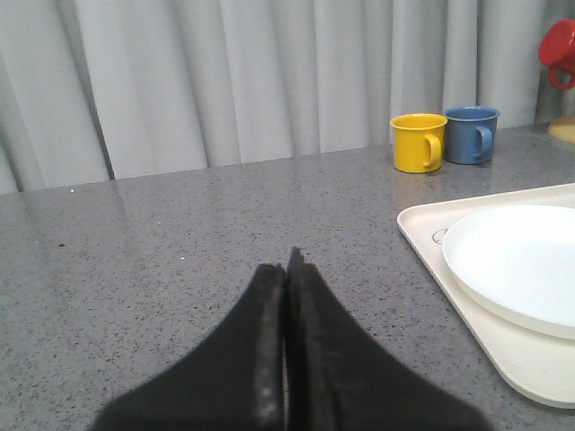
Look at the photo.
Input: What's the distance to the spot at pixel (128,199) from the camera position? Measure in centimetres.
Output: Roughly 64.7 centimetres
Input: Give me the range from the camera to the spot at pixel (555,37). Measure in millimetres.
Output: Roughly 646 millimetres
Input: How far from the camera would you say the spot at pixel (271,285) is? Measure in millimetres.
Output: Roughly 106 millimetres
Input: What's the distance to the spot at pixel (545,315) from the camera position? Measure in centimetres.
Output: Roughly 34.4 centimetres
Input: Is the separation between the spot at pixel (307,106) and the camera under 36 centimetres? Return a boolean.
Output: False
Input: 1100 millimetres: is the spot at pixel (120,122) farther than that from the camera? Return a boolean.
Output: False
